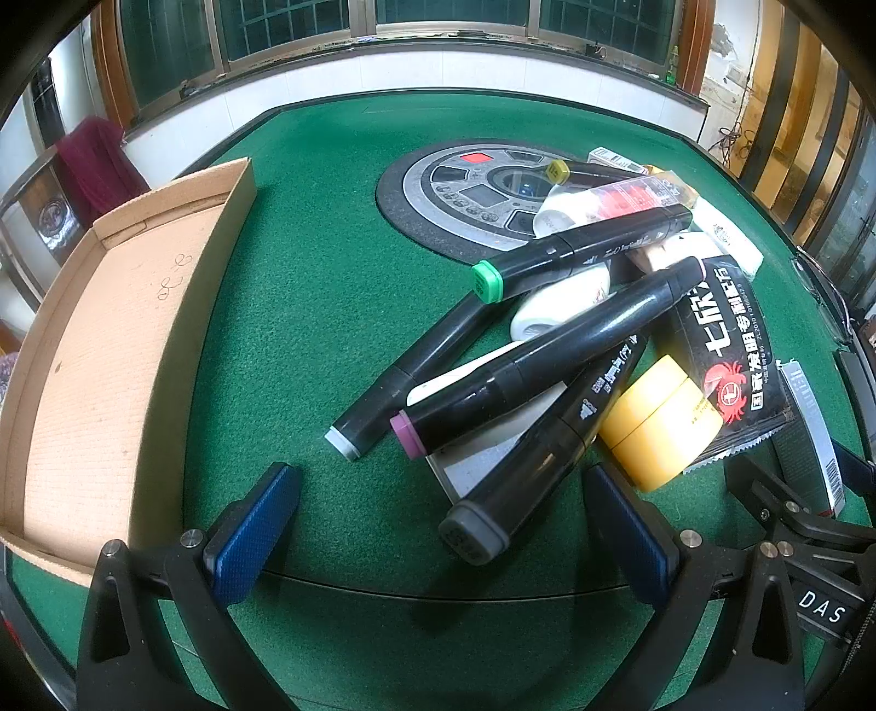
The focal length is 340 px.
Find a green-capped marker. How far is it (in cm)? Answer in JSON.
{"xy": [488, 280], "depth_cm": 9.6}
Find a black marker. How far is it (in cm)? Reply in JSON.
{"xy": [479, 526], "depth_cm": 6.2}
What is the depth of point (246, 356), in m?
0.136
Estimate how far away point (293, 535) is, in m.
0.097
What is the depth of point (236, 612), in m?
0.080
